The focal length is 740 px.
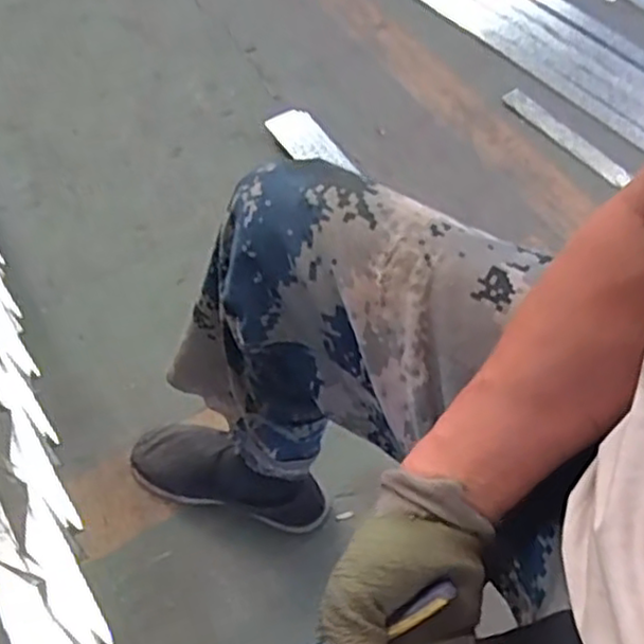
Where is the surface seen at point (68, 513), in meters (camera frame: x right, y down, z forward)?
(-0.205, 0.157, 0.608)

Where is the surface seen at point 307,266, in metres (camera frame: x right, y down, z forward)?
(-0.009, -0.038, 0.544)

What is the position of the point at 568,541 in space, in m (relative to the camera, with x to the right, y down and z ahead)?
(0.131, 0.116, 0.372)

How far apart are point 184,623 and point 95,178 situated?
756 mm

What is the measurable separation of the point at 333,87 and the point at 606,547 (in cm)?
125.7

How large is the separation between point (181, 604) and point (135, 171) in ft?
2.457

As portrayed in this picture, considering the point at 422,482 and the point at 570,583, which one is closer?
the point at 570,583

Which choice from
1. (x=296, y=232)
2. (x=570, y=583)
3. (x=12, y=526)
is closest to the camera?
(x=570, y=583)

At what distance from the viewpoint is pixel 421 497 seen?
1.359 ft

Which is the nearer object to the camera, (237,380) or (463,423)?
(463,423)

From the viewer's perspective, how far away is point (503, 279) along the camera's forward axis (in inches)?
20.51

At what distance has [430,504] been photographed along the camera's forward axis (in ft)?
1.362

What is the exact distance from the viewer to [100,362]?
3.603 feet

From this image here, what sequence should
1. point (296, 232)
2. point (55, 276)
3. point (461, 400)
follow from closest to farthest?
point (461, 400), point (296, 232), point (55, 276)

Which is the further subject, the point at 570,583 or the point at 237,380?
the point at 237,380

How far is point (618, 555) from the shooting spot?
303 millimetres

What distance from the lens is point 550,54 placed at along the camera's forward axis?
58.62 inches

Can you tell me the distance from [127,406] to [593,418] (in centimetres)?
77.2

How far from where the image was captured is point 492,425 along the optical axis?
41.4cm

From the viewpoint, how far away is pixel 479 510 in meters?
0.417

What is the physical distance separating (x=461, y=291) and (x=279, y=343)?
162 mm

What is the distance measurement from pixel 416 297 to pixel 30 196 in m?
0.942

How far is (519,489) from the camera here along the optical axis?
41.9 cm
